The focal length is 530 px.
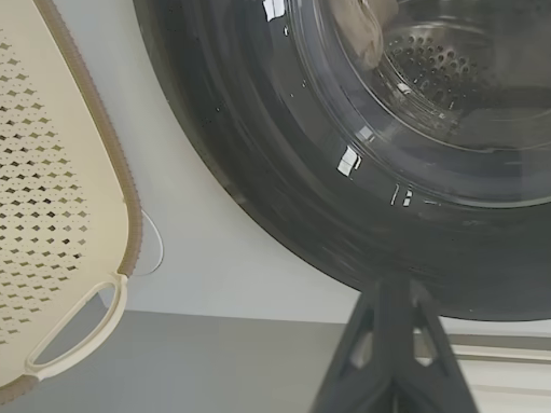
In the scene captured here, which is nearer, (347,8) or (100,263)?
(347,8)

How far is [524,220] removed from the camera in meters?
0.370

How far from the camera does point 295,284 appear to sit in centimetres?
51.4

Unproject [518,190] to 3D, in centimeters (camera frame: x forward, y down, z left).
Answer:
(38.6, -1.2, -19.0)

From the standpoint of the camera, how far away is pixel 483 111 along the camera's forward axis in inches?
15.59

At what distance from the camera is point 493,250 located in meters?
0.376

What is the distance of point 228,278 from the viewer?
54.3 cm

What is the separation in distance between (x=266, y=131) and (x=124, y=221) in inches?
7.31

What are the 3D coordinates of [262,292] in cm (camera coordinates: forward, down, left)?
(53.6, 8.5, 1.0)

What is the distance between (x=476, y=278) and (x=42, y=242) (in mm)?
385

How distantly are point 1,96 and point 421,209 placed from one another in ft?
1.145

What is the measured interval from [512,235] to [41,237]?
41.3cm

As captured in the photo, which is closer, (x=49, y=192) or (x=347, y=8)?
(x=347, y=8)

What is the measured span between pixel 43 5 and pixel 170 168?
6.04 inches

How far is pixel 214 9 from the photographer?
0.363 meters

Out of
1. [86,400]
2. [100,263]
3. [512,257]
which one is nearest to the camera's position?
[512,257]

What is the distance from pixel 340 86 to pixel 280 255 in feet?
0.559

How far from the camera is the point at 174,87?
401 millimetres

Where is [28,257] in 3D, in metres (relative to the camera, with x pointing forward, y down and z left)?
(0.530, 0.045, 0.212)

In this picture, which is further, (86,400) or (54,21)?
(86,400)

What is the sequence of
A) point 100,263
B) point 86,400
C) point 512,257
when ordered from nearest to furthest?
1. point 512,257
2. point 100,263
3. point 86,400

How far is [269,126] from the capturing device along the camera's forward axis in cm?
39.0

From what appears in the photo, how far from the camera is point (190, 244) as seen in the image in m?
0.536
